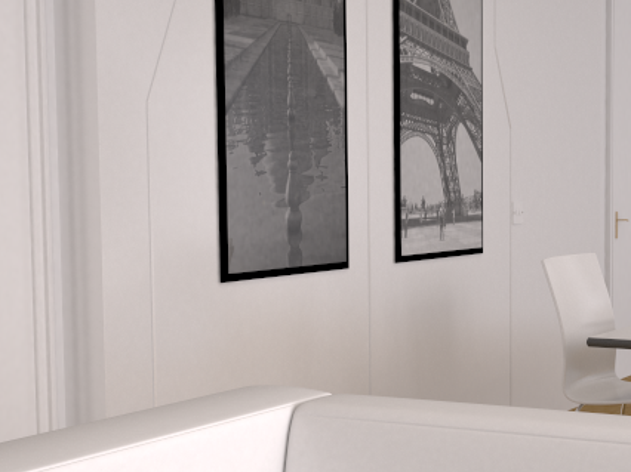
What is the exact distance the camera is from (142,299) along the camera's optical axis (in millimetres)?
4004

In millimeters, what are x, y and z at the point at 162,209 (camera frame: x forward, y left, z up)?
(4077, 471, 81)

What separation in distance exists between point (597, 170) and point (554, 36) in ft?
2.92

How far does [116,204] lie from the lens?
12.8 feet

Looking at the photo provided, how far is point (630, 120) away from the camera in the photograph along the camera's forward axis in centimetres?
790

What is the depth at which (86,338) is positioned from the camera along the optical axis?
3.90m

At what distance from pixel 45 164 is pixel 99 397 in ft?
2.28

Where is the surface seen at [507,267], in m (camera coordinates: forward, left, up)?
(6.16, -0.90, -0.15)

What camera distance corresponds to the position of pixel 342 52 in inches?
193

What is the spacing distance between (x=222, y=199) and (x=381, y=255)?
105cm

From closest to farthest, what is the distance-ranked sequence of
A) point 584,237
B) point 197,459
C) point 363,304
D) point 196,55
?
1. point 197,459
2. point 196,55
3. point 363,304
4. point 584,237

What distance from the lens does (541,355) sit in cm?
650

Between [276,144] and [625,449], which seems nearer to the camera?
[625,449]

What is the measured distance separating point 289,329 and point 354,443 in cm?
267

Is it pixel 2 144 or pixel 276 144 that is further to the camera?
pixel 276 144

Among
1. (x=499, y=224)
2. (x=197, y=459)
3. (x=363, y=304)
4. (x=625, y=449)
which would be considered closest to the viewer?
(x=625, y=449)

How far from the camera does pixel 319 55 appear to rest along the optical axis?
188 inches

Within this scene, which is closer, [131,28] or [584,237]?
[131,28]

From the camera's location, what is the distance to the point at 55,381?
3874 mm

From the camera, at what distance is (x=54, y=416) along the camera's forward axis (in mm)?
3870

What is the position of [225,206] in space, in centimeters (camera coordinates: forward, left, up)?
(433, 29, 10)

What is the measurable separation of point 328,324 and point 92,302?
3.98ft

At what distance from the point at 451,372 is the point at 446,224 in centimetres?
65
